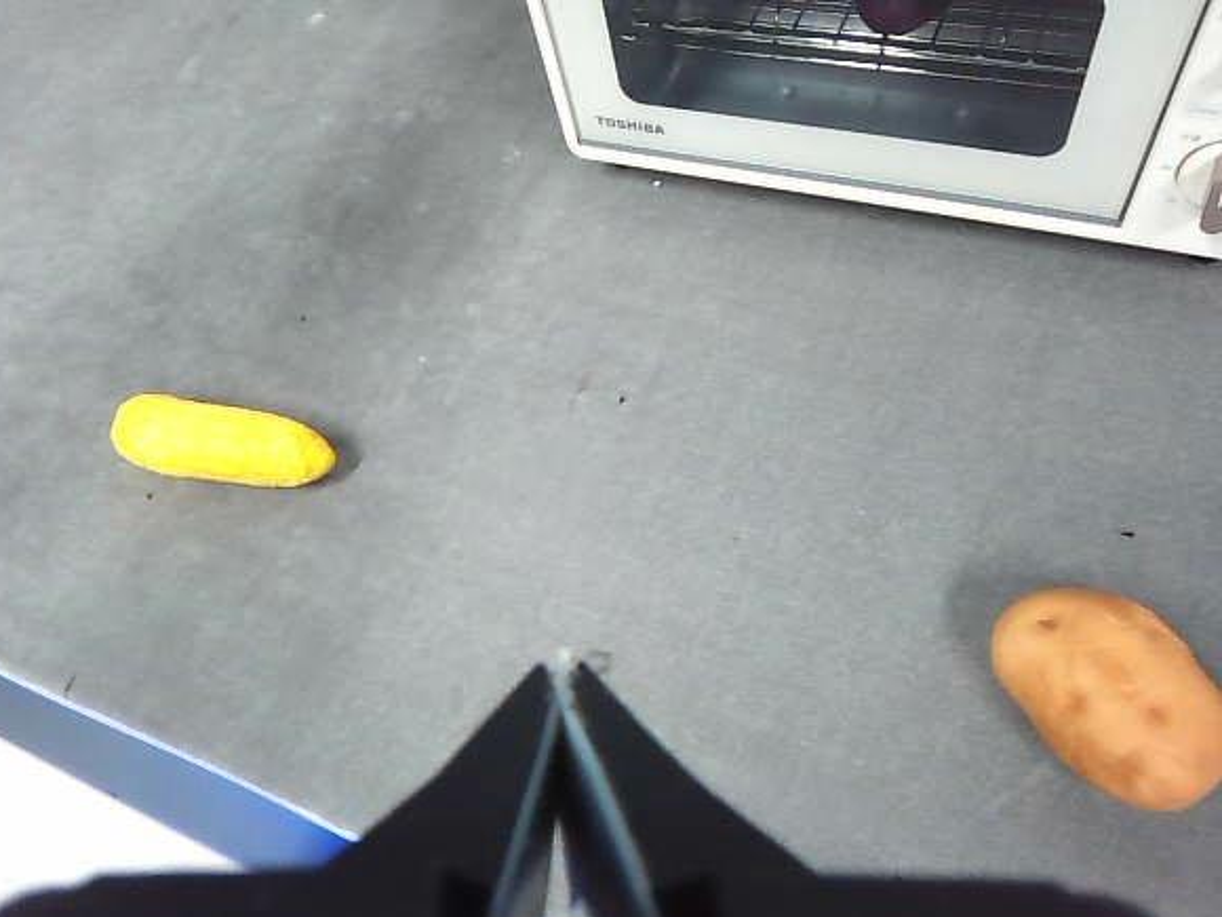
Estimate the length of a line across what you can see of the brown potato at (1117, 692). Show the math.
Physical span ≈ 6.2 cm
Endpoints: (1049, 745), (1183, 643)
Span in the image = sqrt((1183 - 1049)^2 + (745 - 643)^2) = 168 px
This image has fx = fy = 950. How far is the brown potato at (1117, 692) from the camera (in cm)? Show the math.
Distance = focal length * physical span / span in the image = 950 * 6.2 / 168 = 35.1 cm
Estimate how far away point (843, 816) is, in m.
0.402
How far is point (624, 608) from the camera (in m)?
0.463
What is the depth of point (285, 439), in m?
0.505
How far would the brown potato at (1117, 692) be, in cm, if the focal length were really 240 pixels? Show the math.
Distance = focal length * physical span / span in the image = 240 * 6.2 / 168 = 8.9 cm
